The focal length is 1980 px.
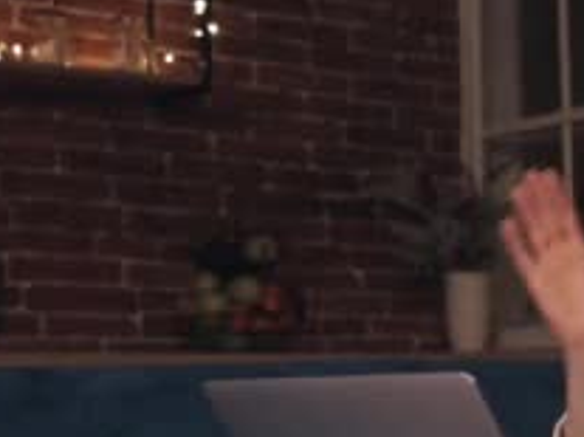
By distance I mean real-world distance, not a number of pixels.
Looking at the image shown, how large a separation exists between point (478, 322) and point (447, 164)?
58 centimetres

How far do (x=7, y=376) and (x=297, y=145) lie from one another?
9.34 feet

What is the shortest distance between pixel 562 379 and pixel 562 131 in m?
2.59

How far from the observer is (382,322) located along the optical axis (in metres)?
5.27

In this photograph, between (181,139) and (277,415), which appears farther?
(181,139)

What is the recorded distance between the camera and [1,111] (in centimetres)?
475

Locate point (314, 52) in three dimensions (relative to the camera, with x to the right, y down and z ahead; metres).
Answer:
(0.06, -0.44, 5.24)

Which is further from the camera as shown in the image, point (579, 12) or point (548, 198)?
point (579, 12)

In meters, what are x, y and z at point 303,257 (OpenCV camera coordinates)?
(0.03, 0.10, 5.15)

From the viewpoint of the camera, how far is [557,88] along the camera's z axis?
528cm

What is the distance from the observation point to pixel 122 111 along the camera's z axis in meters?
4.93

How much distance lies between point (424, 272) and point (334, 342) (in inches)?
12.6

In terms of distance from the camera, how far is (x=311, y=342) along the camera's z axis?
508 centimetres

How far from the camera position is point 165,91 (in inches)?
193

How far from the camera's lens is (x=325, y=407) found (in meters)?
1.66

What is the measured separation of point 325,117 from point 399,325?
595mm

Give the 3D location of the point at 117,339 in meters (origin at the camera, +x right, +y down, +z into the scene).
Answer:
(-0.42, 0.30, 4.84)

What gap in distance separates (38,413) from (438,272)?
284cm

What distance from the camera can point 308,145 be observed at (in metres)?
5.20

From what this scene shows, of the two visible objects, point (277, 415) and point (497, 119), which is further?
point (497, 119)

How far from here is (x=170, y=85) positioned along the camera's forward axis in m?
4.85
